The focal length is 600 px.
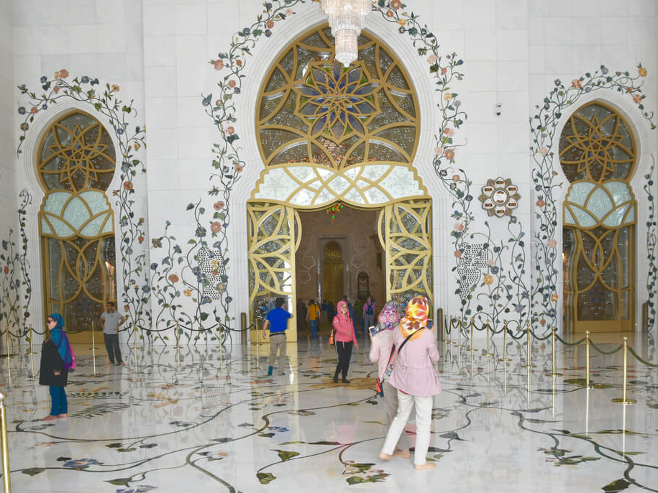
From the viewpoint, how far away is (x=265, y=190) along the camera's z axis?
10.3m

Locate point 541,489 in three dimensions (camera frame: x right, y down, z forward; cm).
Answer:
(117, 134, 329)

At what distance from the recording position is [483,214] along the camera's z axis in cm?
1006

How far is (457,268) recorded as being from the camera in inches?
396

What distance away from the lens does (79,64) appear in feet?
34.7

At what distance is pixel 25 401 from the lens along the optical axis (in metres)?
5.94

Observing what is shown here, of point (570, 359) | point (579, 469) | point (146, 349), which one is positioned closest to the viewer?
point (579, 469)

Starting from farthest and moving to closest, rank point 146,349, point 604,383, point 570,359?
point 146,349 > point 570,359 > point 604,383

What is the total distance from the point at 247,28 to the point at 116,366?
5900 mm

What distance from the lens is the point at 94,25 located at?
34.7 feet

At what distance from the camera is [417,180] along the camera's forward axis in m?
10.3

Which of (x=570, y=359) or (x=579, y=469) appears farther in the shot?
(x=570, y=359)

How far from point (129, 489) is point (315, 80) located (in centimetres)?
834

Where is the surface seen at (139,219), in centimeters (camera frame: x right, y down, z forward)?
(-331, -47, 1049)

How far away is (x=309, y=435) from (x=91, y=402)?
2.58 metres

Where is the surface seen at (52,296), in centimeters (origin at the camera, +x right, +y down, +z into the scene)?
(-497, 90, 1085)

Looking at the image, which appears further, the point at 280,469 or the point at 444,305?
the point at 444,305

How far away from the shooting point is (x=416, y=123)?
410 inches

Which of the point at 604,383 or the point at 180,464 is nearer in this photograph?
the point at 180,464

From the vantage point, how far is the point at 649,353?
814 centimetres

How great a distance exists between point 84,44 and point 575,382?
9508 millimetres

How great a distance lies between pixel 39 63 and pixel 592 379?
10084 millimetres

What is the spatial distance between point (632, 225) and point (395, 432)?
8.77 m
